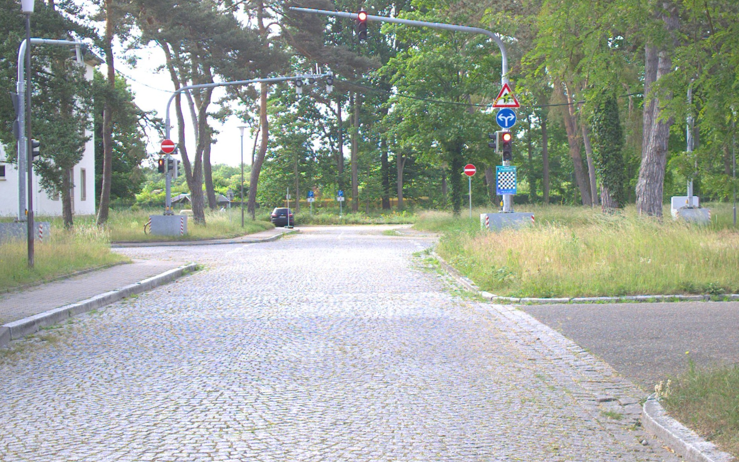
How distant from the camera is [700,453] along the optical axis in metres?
8.05

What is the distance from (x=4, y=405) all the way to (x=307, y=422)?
2.76 m

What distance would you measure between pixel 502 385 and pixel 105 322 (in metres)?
7.96

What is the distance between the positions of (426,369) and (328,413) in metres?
2.63

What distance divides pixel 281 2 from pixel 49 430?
72.2 metres

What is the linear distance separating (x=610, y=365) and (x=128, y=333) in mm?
6006

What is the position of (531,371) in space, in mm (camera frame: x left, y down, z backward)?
(-1480, 1282, -12288)

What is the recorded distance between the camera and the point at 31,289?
22258 millimetres

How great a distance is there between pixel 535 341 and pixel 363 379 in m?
4.06

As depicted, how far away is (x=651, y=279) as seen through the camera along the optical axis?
20.8 meters

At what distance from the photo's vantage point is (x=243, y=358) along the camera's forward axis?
1273 centimetres

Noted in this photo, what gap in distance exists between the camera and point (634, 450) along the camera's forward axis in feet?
27.6

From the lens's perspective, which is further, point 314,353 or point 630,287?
point 630,287

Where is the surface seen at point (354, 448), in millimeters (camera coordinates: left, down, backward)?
(92, 1316, -8193)

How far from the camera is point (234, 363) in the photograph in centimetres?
1242

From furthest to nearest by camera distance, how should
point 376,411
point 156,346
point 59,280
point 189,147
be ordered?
point 189,147 > point 59,280 > point 156,346 > point 376,411

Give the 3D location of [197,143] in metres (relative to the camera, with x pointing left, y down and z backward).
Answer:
(8.17, -4.12, -63.62)

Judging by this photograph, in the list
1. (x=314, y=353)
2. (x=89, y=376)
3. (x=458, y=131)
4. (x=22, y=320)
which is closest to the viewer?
(x=89, y=376)

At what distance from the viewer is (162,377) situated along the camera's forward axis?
1162 cm

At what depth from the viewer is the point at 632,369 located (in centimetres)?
1236

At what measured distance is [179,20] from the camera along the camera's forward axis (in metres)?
58.8

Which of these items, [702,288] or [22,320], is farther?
[702,288]

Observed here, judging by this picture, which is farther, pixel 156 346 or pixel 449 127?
pixel 449 127
